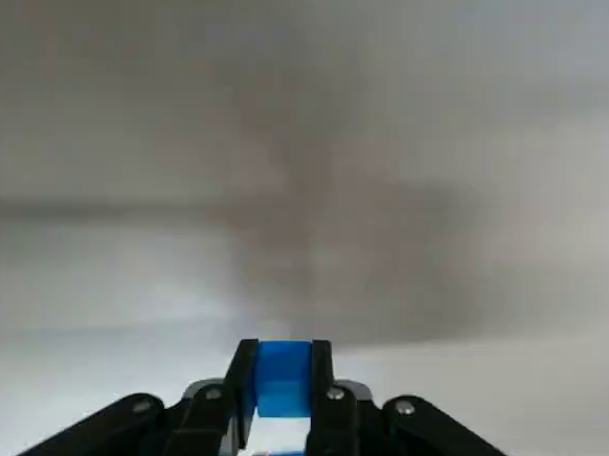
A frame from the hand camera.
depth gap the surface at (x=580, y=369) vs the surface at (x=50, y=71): 3.2 inches
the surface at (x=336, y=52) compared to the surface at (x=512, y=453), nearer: the surface at (x=336, y=52)
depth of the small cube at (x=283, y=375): 5.2 inches
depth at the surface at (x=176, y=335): 7.8 inches
